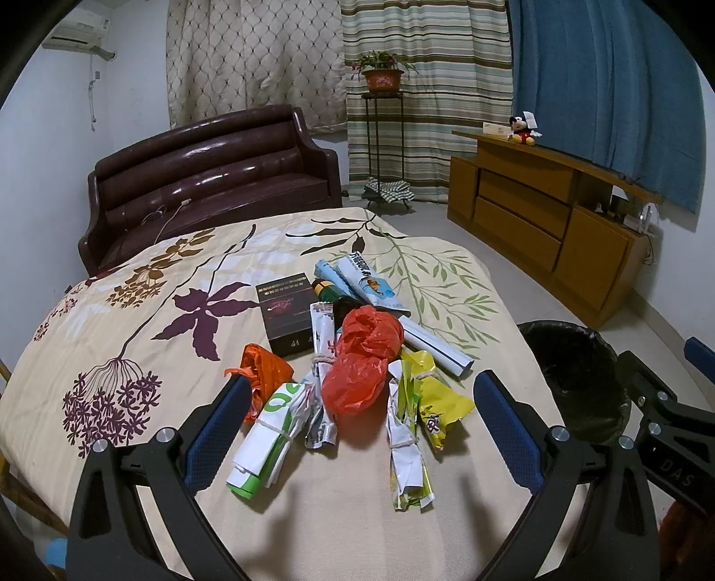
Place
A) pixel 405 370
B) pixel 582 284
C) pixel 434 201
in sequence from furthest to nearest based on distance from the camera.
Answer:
pixel 434 201 → pixel 582 284 → pixel 405 370

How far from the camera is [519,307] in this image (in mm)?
1143

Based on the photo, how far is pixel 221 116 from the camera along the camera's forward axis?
161.4cm

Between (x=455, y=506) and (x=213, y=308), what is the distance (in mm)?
293

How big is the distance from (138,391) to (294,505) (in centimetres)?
18.0

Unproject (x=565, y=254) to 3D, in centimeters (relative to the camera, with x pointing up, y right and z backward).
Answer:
(21.9, 97.0, -102.7)

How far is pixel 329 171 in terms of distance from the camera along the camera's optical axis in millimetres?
1760

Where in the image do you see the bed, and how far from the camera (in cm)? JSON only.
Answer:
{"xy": [134, 313], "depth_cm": 27.8}

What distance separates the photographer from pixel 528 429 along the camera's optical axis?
0.067 meters

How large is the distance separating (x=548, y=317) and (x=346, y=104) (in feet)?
7.349

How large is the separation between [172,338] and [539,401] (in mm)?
347

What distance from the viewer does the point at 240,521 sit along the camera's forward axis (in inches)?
4.47

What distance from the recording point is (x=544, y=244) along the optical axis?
45.28 inches

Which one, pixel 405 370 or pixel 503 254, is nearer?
pixel 405 370

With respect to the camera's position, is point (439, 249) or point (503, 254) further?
point (503, 254)

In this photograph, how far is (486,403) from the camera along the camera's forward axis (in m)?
0.095

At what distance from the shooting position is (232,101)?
5.453ft

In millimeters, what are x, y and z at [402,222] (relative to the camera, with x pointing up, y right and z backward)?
(563, 295, -1920)
